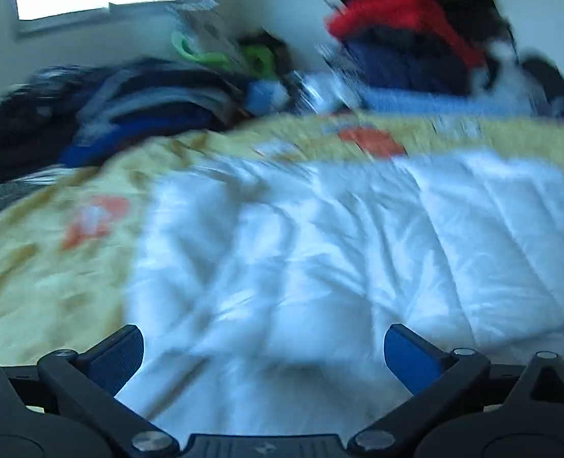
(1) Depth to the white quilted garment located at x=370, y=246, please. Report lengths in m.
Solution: 0.239 m.
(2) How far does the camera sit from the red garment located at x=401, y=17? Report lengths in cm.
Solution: 133.6 cm.
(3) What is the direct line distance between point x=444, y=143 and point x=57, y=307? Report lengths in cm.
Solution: 54.2 cm.
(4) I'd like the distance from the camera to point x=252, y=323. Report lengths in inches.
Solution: 7.7 in.
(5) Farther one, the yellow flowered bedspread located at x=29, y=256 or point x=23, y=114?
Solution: Point x=23, y=114.
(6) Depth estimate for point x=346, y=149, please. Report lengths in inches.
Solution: 20.0 in.
